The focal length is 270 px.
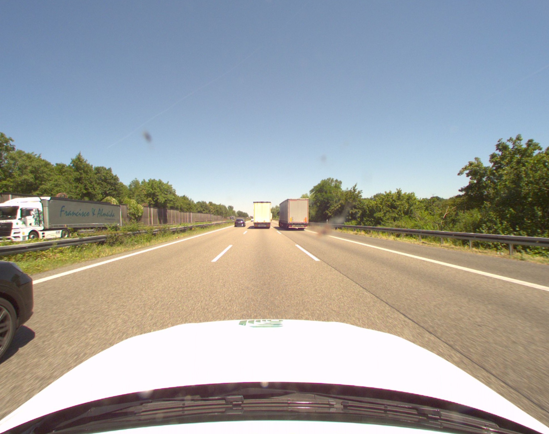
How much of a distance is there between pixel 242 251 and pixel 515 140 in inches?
730

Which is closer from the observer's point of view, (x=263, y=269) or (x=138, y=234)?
(x=263, y=269)

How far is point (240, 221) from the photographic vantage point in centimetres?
4712

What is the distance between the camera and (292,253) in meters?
12.0

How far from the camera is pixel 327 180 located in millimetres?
52232

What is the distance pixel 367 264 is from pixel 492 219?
11.0 m

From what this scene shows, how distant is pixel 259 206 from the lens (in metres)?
38.9

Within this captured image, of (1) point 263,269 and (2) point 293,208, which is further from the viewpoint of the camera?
(2) point 293,208

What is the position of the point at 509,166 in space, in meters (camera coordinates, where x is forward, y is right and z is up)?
(18.00, 14.59, 3.10)

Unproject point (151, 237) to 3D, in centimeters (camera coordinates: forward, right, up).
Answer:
(1738, -812, -130)

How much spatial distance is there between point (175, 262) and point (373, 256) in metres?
7.37

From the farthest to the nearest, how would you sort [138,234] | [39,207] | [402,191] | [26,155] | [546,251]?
[26,155]
[402,191]
[39,207]
[138,234]
[546,251]

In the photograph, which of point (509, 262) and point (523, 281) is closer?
point (523, 281)

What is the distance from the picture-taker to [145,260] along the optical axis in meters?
10.00

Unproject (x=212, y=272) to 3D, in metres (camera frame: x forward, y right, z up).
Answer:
(7.63, -1.80, -1.55)

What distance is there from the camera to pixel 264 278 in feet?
22.8

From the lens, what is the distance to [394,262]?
922 centimetres

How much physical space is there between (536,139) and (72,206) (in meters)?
38.7

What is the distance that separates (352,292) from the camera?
5.68m

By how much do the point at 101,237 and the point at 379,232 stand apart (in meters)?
20.1

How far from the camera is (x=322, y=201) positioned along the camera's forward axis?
2028 inches

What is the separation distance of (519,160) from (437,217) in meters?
7.70

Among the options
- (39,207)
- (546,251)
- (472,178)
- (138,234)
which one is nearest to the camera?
(546,251)
